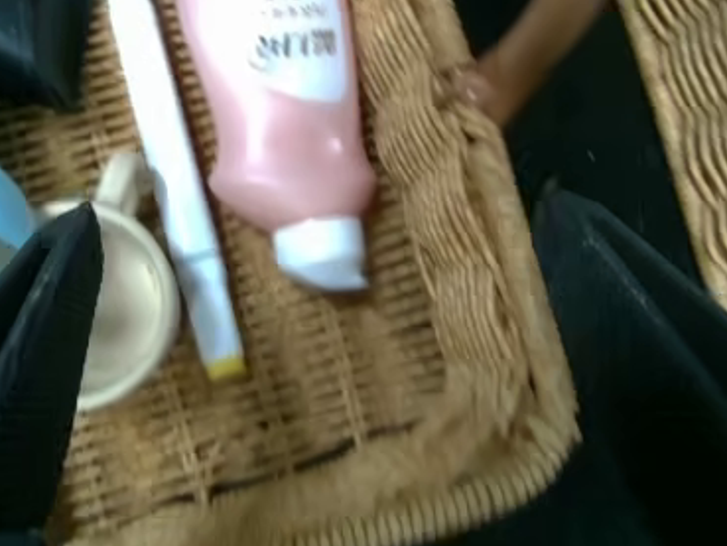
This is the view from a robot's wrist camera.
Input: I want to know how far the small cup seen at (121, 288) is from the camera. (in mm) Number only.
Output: 172
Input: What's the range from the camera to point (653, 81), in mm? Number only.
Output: 251
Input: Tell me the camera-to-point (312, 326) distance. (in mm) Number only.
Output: 214
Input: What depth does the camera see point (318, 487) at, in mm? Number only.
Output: 184
